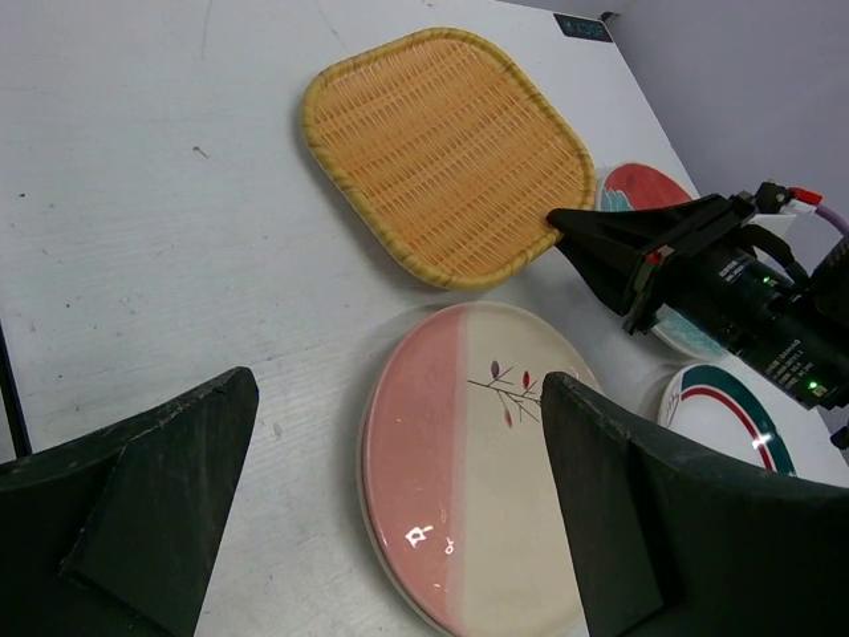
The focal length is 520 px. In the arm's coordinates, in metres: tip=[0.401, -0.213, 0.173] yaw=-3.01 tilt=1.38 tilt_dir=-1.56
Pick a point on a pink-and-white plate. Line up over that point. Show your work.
Pink-and-white plate: at (484, 465)
Where the gripper would land: (249, 470)
Gap right in the picture: about 0.138 m
Gap up in the picture: about 0.014 m
Picture right, in the arm's axes = (cos(yaw), sin(yaw)) = (cos(-3.01), sin(-3.01)) = (-0.991, -0.131)
Picture up, in the arm's axes = (-sin(yaw), cos(yaw)) = (0.131, -0.991)
Move = gap right * picture right + gap up * picture up = 0.138 * (-0.991, -0.131) + 0.014 * (0.131, -0.991) = (-0.135, -0.032) m
Goal = tip + move = (0.401, -0.213) + (-0.135, -0.032) = (0.266, -0.245) m
Length of the move = sqrt((-0.135)^2 + (-0.032)^2) = 0.139 m
Lined up before the move (within 0.02 m)? 0.139 >= 0.02, so no
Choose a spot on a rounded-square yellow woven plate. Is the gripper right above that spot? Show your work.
Rounded-square yellow woven plate: at (445, 151)
Where the gripper would land: (249, 470)
Gap right in the picture: about 0.108 m
Gap up in the picture: about 0.251 m
Picture right, in the arm's axes = (cos(yaw), sin(yaw)) = (cos(-3.01), sin(-3.01)) = (-0.991, -0.131)
Picture up, in the arm's axes = (-sin(yaw), cos(yaw)) = (0.131, -0.991)
Move = gap right * picture right + gap up * picture up = 0.108 * (-0.991, -0.131) + 0.251 * (0.131, -0.991) = (-0.074, -0.263) m
Goal = tip + move = (0.401, -0.213) + (-0.074, -0.263) = (0.327, -0.476) m
Length of the move = sqrt((-0.074)^2 + (-0.263)^2) = 0.273 m
Lined up (within 0.02 m)? 0.273 >= 0.02, so no
